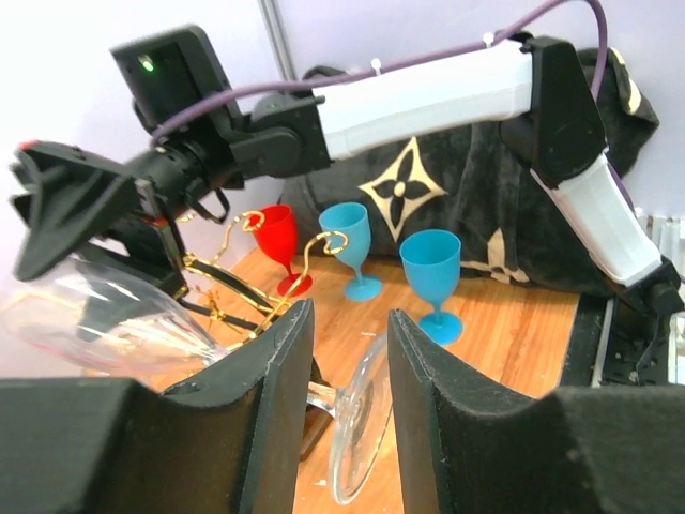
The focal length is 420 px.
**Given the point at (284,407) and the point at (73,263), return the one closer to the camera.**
the point at (284,407)

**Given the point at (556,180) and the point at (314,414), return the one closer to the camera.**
the point at (556,180)

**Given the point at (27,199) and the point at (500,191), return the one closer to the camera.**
the point at (27,199)

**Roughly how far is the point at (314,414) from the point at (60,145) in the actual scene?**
17.8 inches

